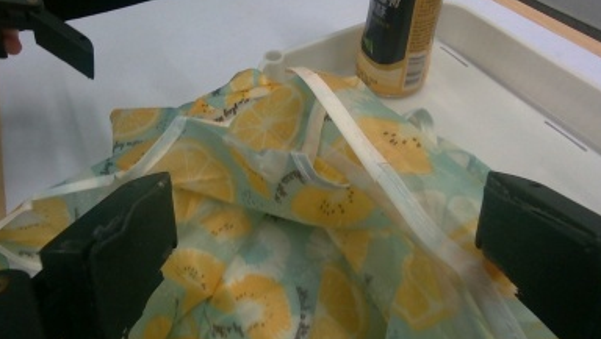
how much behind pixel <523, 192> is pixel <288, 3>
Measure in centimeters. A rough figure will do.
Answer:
31
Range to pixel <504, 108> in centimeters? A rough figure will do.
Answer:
28
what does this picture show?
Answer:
a crumpled teal item with a yellow lemon print and pale straps lies between two dark gripper jaws, with a can standing behind it in a white tray.
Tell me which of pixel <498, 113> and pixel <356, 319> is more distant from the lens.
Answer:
pixel <498, 113>
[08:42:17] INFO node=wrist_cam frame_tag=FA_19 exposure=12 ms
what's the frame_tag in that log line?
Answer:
the frame_tag is FA_19.
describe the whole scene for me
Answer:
a rumpled teal piece with yellow citrus slices and pale strips is bunched up in the middle, partly over a white tray. a yellow and dark can stands in the tray near the top, on a pale surface. dark gripper jaws poke in from the left and right, and another dark object shows at the top left next to a bit of a fingertip.
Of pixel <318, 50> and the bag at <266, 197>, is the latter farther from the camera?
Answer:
No.
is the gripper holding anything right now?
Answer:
it doesn't look like it's gripping anything, its dark jaws are open on either side of the lemon-print fabric.
